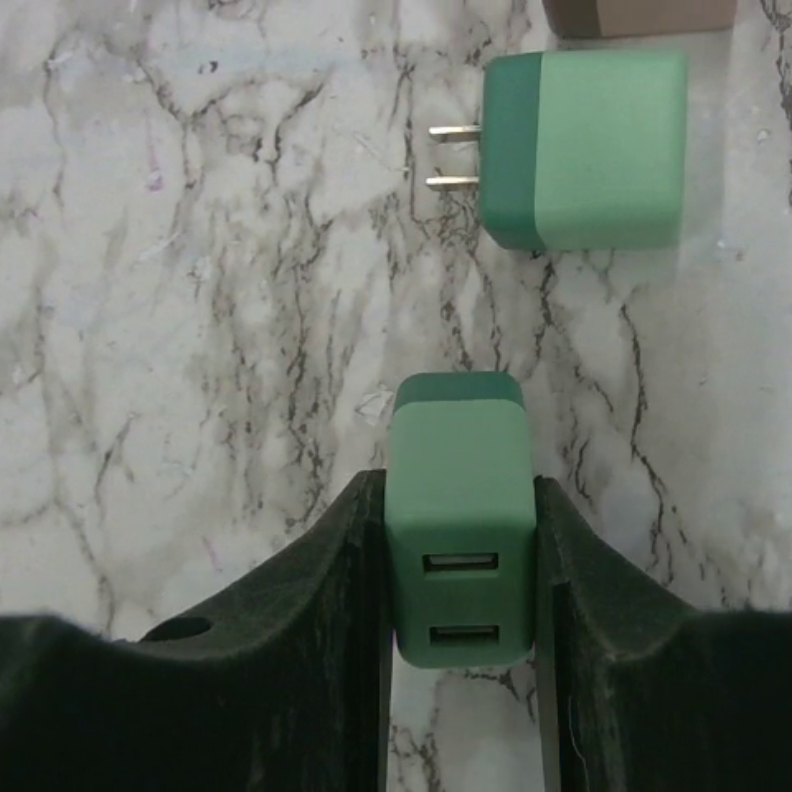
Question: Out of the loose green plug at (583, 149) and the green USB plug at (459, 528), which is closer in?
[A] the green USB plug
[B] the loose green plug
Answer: [A] the green USB plug

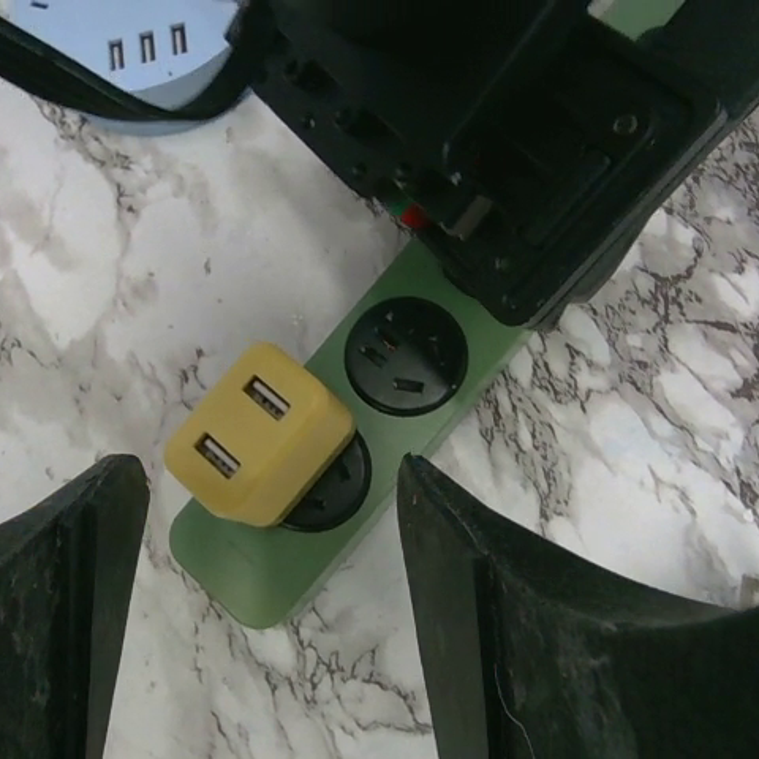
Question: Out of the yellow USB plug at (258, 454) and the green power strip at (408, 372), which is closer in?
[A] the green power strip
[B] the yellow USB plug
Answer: [B] the yellow USB plug

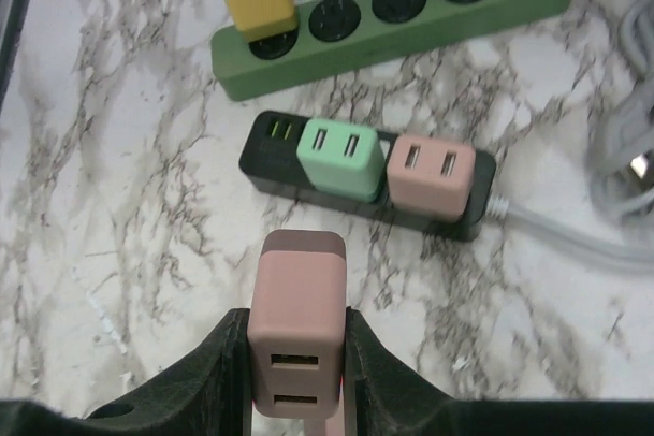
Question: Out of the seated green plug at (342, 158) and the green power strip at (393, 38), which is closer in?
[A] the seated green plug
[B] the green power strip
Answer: [A] the seated green plug

